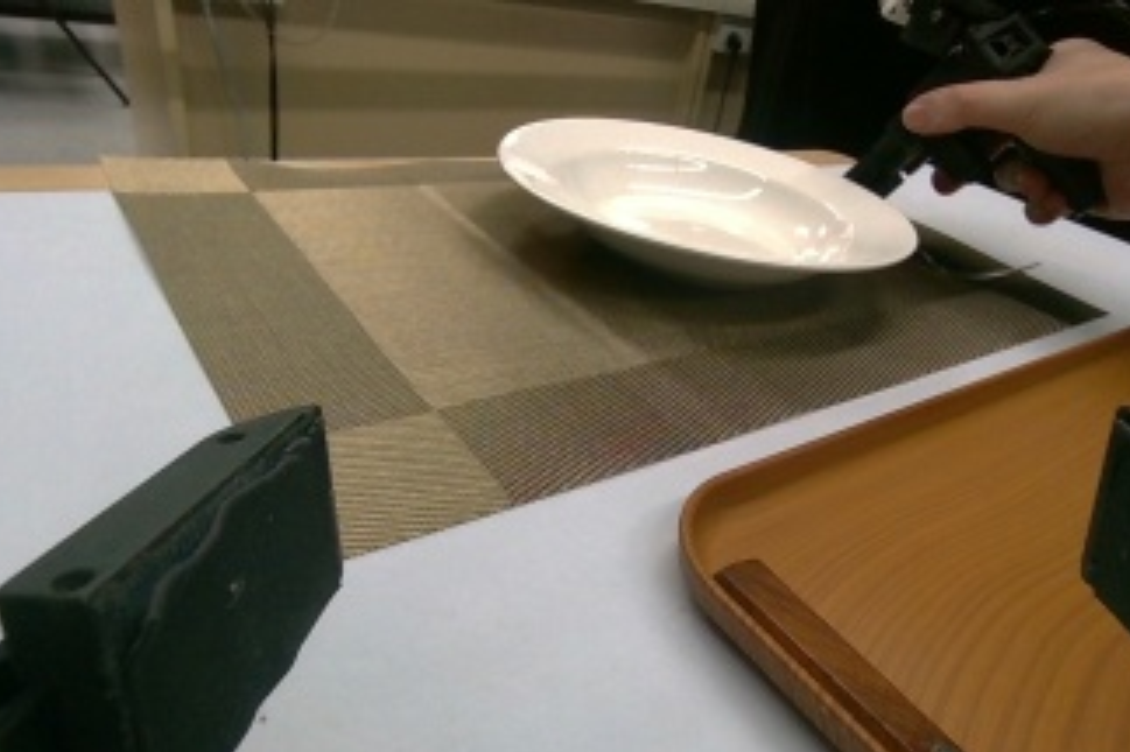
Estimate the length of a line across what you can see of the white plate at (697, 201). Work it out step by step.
Physical size ≈ 19.7 cm
Edge pixels: (500, 145), (889, 262)
Size in pixels = √((889 - 500)² + (262 - 145)²) = 406 px
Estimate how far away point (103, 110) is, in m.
2.46
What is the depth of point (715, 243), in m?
0.40
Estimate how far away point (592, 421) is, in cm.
25.3
